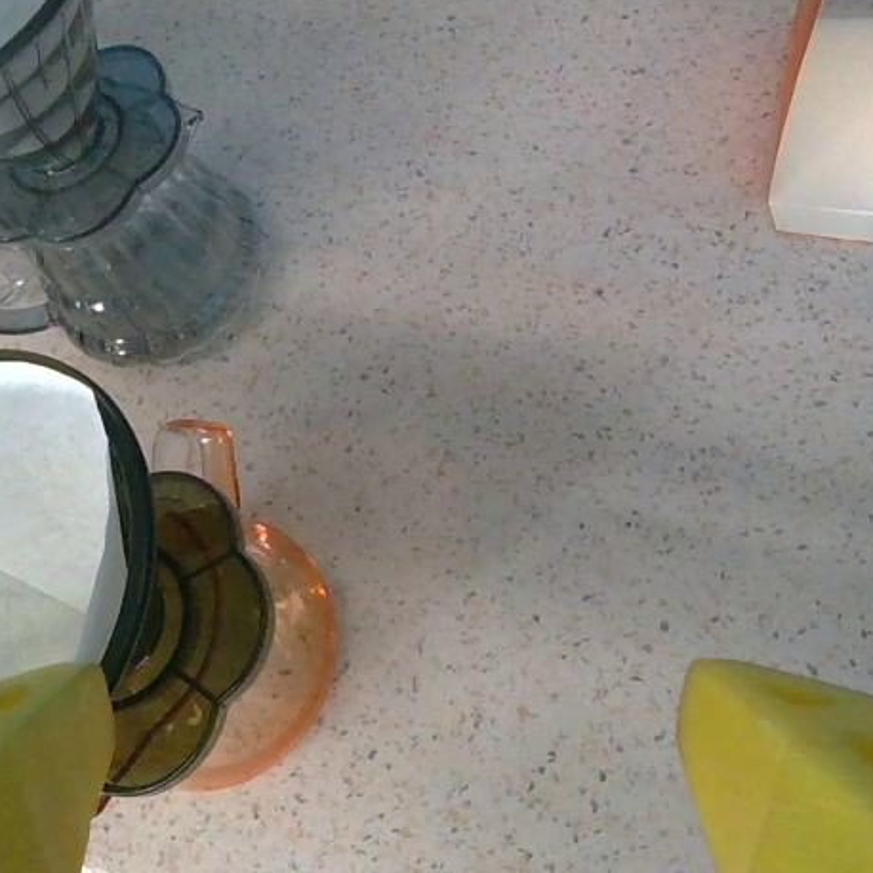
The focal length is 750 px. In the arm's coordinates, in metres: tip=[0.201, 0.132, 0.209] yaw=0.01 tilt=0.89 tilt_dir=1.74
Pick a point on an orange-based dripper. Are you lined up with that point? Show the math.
Orange-based dripper: pixel (180, 626)
Going straight down, the gripper lands at: (498, 735)
Offset right in the picture ≈ -0.082 m
Offset up in the picture ≈ 0.028 m
Picture right, in the arm's axes = (cos(yaw), sin(yaw)) = (cos(0.01), sin(0.01)) = (1.000, 0.010)
Picture up, in the arm's axes = (-sin(yaw), cos(yaw)) = (-0.010, 1.000)
Move = offset right × picture right + offset up × picture up = -0.082 × (1.000, 0.010) + 0.028 × (-0.010, 1.000) = (-0.082, 0.027) m
Target = tip + move = (0.201, 0.132) + (-0.082, 0.027) = (0.119, 0.159) m
Length of the move = √((-0.082)² + 0.027²) = 0.086 m
Lined up (within 0.02 m)? 0.086 ≥ 0.02, so no
